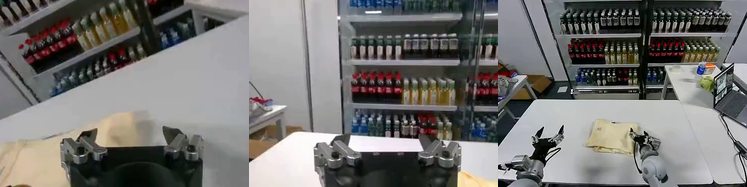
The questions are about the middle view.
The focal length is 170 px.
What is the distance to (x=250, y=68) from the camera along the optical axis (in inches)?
84.35

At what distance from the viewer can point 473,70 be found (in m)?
1.172

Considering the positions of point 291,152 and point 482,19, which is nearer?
point 291,152

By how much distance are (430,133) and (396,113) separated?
0.372 meters

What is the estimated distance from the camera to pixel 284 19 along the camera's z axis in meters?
1.973

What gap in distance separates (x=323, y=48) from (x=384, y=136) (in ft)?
4.075

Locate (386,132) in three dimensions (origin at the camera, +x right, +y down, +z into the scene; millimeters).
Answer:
(108, 329, 1414)

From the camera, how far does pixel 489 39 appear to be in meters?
1.267

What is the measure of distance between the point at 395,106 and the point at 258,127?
0.918 meters

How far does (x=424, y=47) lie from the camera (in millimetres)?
1318

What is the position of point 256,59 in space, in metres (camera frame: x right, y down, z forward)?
(-1.472, -0.430, 2.107)

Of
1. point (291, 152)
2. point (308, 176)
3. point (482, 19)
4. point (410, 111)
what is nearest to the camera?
point (308, 176)

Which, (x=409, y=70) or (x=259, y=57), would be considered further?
(x=259, y=57)

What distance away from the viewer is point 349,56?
1406 mm

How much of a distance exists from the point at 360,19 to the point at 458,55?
2.686 ft

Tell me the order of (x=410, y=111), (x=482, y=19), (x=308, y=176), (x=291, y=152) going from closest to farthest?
(x=308, y=176) → (x=291, y=152) → (x=482, y=19) → (x=410, y=111)

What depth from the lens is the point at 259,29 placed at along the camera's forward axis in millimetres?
2035

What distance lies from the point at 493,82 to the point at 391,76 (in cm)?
79.8

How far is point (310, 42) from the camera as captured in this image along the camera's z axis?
197.5 centimetres

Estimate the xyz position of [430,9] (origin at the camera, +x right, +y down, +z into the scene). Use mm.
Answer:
(447, -654, 1301)

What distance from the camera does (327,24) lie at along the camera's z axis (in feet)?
6.286

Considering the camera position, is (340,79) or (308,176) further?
(340,79)

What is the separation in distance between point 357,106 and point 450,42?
35.19 inches
